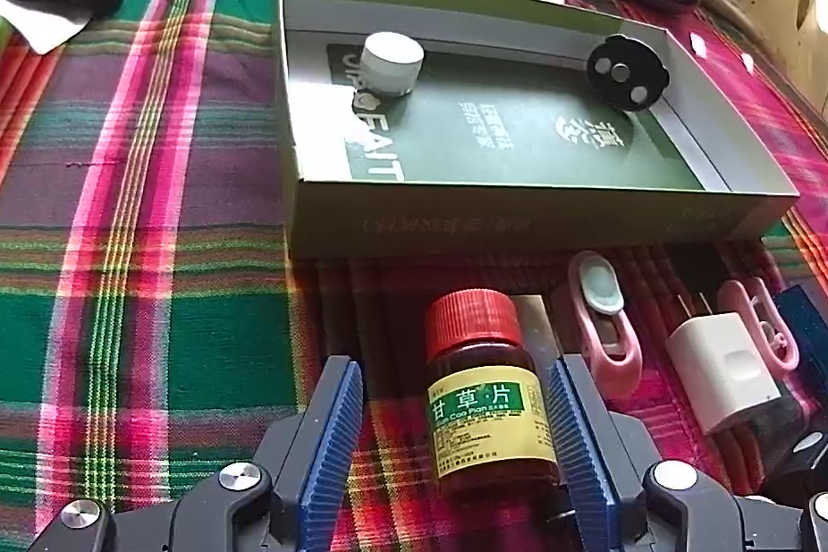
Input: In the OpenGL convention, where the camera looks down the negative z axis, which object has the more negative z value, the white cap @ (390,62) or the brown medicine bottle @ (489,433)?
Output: the white cap
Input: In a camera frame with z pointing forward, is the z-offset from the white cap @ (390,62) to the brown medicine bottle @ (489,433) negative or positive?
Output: negative
